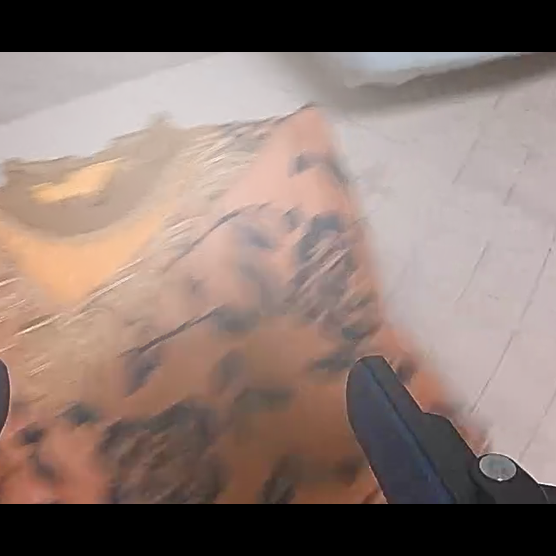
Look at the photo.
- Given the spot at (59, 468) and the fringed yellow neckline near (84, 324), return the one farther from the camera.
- The fringed yellow neckline near (84, 324)
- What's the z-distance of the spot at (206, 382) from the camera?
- ~9.7 inches
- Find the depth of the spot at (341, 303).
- ~9.5 inches
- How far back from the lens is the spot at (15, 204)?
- ~13.4 inches
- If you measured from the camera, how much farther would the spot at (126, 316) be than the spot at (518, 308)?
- ~1.5 inches
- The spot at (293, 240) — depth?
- ~10.2 inches
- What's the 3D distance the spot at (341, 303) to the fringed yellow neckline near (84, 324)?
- ~5.9 inches
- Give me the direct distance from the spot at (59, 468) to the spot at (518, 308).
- ~9.7 inches
